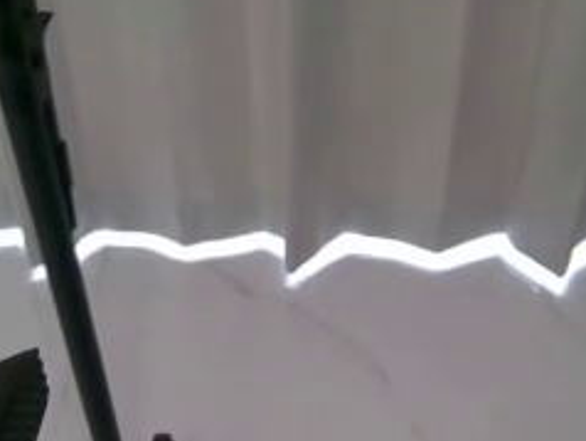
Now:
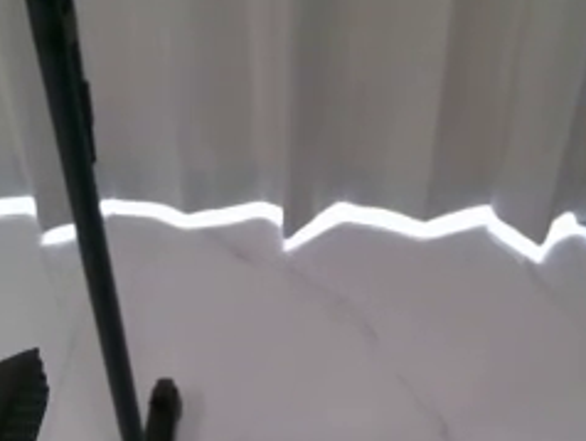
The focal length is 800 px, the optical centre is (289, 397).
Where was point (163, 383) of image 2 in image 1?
[160, 438]
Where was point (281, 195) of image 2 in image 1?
[284, 225]
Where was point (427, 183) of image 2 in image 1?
[440, 210]
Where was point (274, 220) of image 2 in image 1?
[276, 252]
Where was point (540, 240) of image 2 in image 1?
[560, 270]
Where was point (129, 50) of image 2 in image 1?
[120, 76]
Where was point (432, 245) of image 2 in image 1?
[444, 277]
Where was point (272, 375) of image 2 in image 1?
[276, 426]
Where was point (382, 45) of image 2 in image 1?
[391, 67]
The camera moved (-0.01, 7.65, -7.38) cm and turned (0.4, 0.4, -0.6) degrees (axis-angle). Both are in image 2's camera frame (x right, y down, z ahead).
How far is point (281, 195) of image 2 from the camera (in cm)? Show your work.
Match in image 1: (284, 225)
Lens distortion: small
With the camera's turn undone = (284, 225) rotated by (-0.4, -0.4, 0.6) degrees = (280, 231)
Parallax in y = 231 - 195 = 36 px
Pixels from centre = 231 - 397 = -166 px
Depth = (focal length × move down - pixels from centre × move ahead) / parallax = (800 × 7.65 - (-166) × (-7.38)) / 36 = (6120 - 1225.08) / 36 = 4894.92 / 36 = 136.0 cm
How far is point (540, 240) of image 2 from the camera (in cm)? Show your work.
Match in image 1: (560, 270)
Lens distortion: small
With the camera's turn undone = (560, 270) rotated by (-0.4, -0.4, 0.6) degrees = (555, 279)
Parallax in y = 279 - 240 = 39 px
Pixels from centre = 279 - 397 = -118 px
Depth = (focal length × move down - pixels from centre × move ahead) / parallax = (800 × 7.65 - (-118) × (-7.38)) / 39 = (6120 - 870.84) / 39 = 5249.16 / 39 = 134.6 cm
